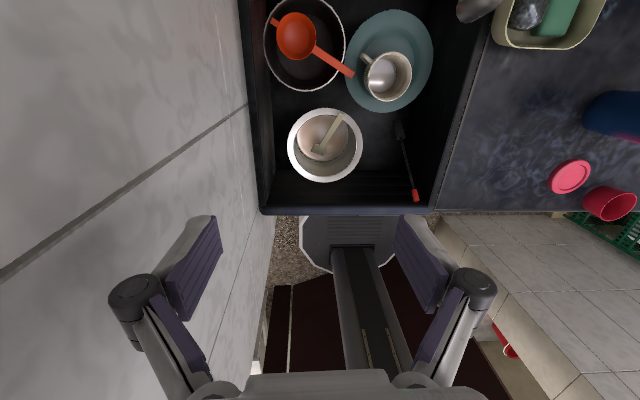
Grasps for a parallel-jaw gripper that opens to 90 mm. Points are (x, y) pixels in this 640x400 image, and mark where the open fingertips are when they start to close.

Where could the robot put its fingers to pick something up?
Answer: [[550, 194], [586, 155]]

